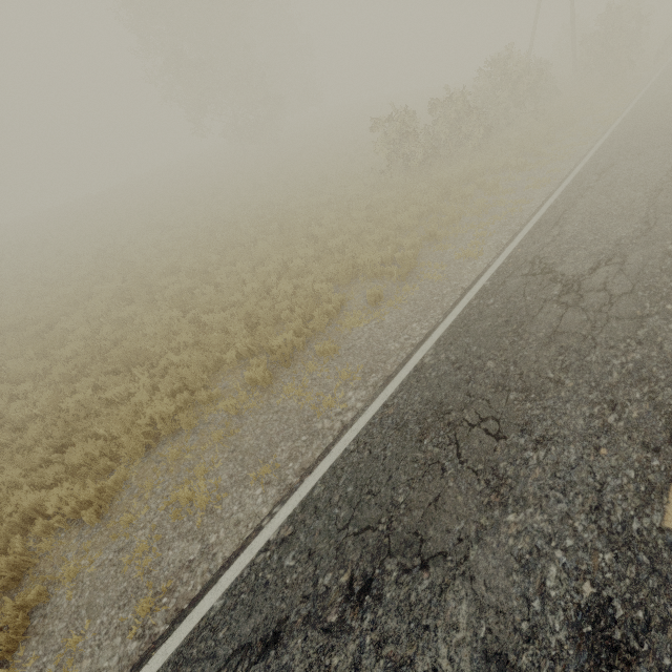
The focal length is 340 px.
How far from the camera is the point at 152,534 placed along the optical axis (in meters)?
4.97

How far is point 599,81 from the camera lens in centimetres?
2111

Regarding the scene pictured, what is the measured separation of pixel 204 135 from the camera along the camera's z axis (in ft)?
99.0

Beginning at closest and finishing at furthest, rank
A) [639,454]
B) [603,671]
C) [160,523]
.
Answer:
[603,671], [639,454], [160,523]

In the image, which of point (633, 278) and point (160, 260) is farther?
point (160, 260)

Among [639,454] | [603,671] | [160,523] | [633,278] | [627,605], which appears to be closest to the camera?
[603,671]

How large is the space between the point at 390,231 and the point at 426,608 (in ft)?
32.2

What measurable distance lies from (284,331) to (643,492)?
6871mm

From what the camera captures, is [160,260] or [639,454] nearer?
[639,454]

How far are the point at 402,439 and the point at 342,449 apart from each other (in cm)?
92

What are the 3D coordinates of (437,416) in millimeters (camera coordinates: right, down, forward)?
(1547, 1226, 5129)

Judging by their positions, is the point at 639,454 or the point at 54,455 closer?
the point at 639,454

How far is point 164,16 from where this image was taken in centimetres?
2680

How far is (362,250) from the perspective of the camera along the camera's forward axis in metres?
10.2

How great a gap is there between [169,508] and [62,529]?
1874 millimetres

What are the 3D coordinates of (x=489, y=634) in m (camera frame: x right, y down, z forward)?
(1.43, 2.77, 3.12)

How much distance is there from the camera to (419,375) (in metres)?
5.91

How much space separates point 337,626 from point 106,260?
18396mm

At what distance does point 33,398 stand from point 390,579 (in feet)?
31.4

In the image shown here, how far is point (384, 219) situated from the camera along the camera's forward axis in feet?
37.4

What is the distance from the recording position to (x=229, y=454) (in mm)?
5789

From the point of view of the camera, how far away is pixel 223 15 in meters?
26.2

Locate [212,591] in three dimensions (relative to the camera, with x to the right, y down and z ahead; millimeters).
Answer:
(-1490, 3088, 4059)
